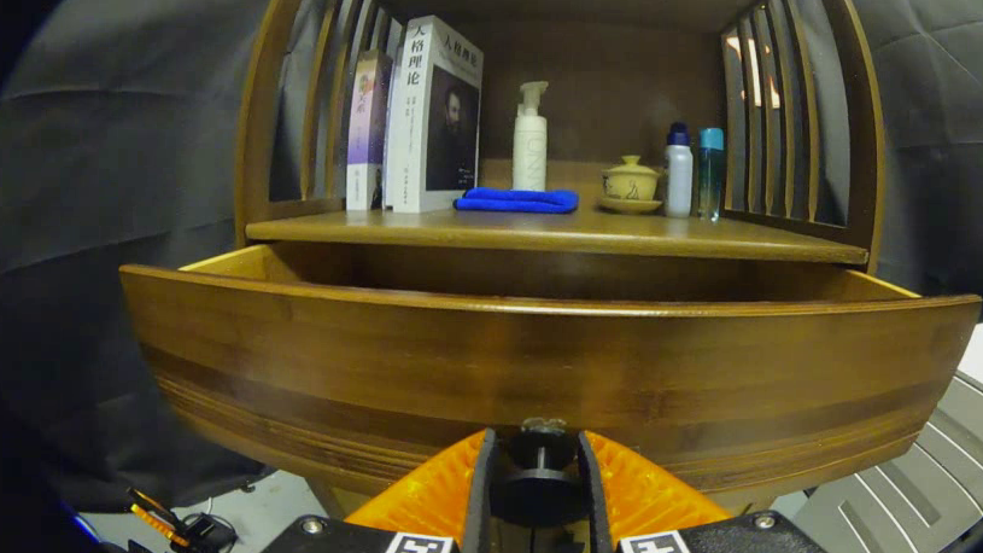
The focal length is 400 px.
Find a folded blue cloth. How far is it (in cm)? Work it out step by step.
Pixel: (516, 201)
Opposite edges: (459, 199), (578, 202)
Span in pixels = √((578 - 459)² + (202 - 199)²) = 119 px
Actual span ≈ 14.4 cm
Depth = focal length · actual span / span in pixels = 400 · 14.4 / 119 = 48.4 cm
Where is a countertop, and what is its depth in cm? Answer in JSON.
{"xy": [572, 233], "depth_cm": 27.7}
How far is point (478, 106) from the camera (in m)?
0.524
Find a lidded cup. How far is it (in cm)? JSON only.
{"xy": [631, 184], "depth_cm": 47.8}
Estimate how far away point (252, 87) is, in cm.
24.4
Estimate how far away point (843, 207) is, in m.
0.304
